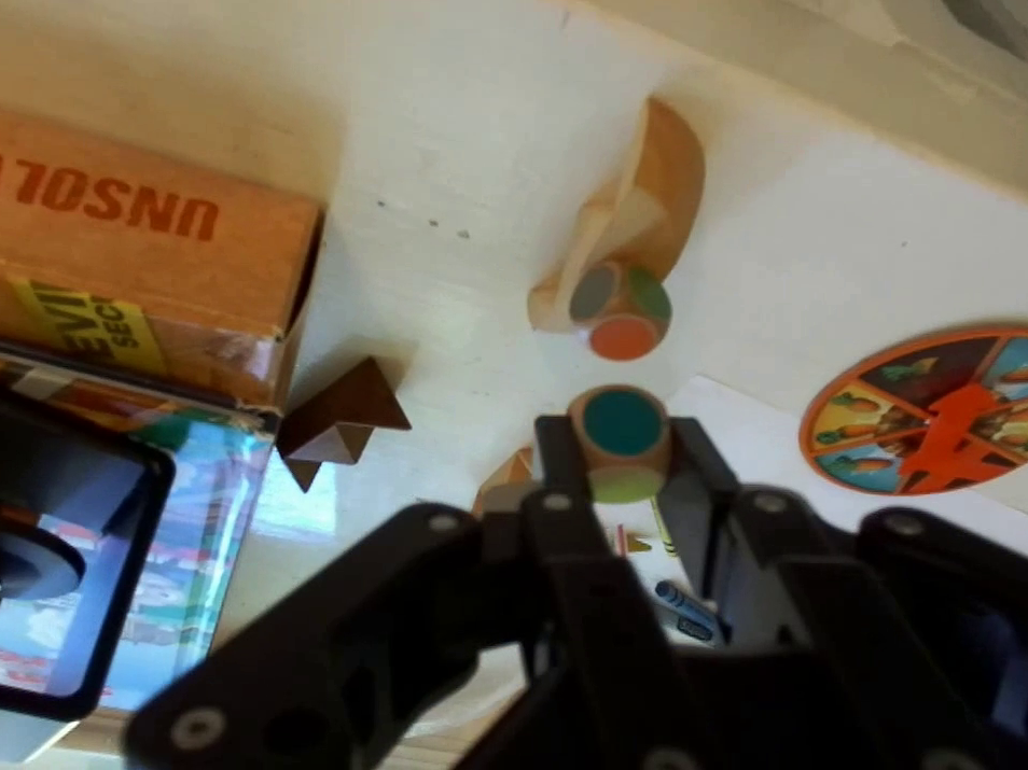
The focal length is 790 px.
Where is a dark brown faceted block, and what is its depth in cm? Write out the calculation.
Location: (346, 413)
Endpoints: (283, 459), (394, 389)
Apparent span = sqrt((394 - 283)^2 + (459 - 389)^2) = 131 px
Actual span: about 4.8 cm
Depth = focal length * actual span / apparent span = 790 * 4.8 / 131 = 28.9 cm
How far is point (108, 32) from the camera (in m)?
0.18
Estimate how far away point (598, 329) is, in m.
0.19
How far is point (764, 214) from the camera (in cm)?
21.5
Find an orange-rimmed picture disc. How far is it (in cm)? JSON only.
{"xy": [949, 413], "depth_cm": 26.4}
